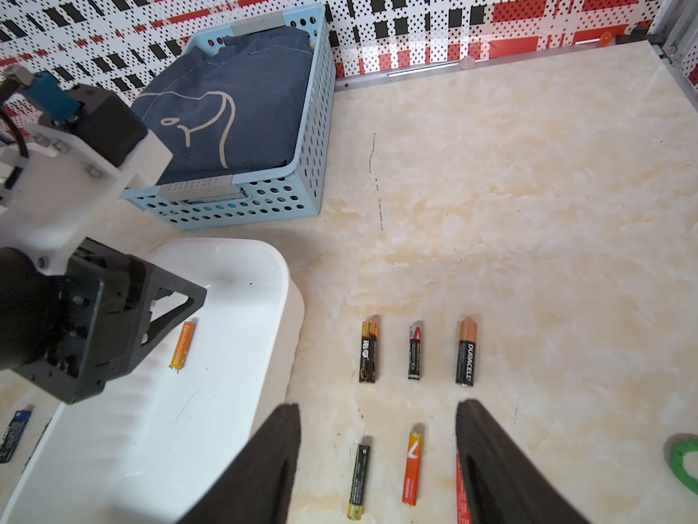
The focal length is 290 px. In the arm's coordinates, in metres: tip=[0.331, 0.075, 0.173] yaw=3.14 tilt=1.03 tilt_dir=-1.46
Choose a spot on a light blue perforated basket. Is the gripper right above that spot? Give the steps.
Light blue perforated basket: at (276, 193)
Where the gripper would land: (411, 443)
Gap right in the picture ≈ -0.125 m
Gap up in the picture ≈ 0.209 m
Picture right, in the arm's axes = (cos(yaw), sin(yaw)) = (cos(3.14), sin(3.14)) = (-1.000, 0.002)
Picture up, in the arm's axes = (-sin(yaw), cos(yaw)) = (-0.002, -1.000)
Move = gap right × picture right + gap up × picture up = -0.125 × (-1.000, 0.002) + 0.209 × (-0.002, -1.000) = (0.125, -0.209) m
New position = tip + move = (0.331, 0.075) + (0.125, -0.209) = (0.456, -0.134) m
Distance to move = √(0.125² + (-0.209)²) = 0.244 m
Lined up (within 0.02 m)? 0.244 ≥ 0.02, so no
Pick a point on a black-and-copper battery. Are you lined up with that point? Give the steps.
Black-and-copper battery: at (369, 326)
Where the gripper would land: (411, 443)
Gap right in the picture ≈ -0.032 m
Gap up in the picture ≈ 0.085 m
Picture right, in the arm's axes = (cos(yaw), sin(yaw)) = (cos(3.14), sin(3.14)) = (-1.000, 0.002)
Picture up, in the arm's axes = (-sin(yaw), cos(yaw)) = (-0.002, -1.000)
Move = gap right × picture right + gap up × picture up = -0.032 × (-1.000, 0.002) + 0.085 × (-0.002, -1.000) = (0.032, -0.085) m
New position = tip + move = (0.331, 0.075) + (0.032, -0.085) = (0.363, -0.010) m
Distance to move = √(0.032² + (-0.085)²) = 0.091 m
Lined up (within 0.02 m)? 0.091 ≥ 0.02, so no
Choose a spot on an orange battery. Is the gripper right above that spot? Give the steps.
Orange battery: at (189, 330)
Where the gripper would land: (411, 443)
Gap right in the picture ≈ -0.225 m
Gap up in the picture ≈ 0.093 m
Picture right, in the arm's axes = (cos(yaw), sin(yaw)) = (cos(3.14), sin(3.14)) = (-1.000, 0.002)
Picture up, in the arm's axes = (-sin(yaw), cos(yaw)) = (-0.002, -1.000)
Move = gap right × picture right + gap up × picture up = -0.225 × (-1.000, 0.002) + 0.093 × (-0.002, -1.000) = (0.225, -0.093) m
New position = tip + move = (0.331, 0.075) + (0.225, -0.093) = (0.556, -0.018) m
Distance to move = √(0.225² + (-0.093)²) = 0.243 m
Lined up (within 0.02 m)? 0.243 ≥ 0.02, so no
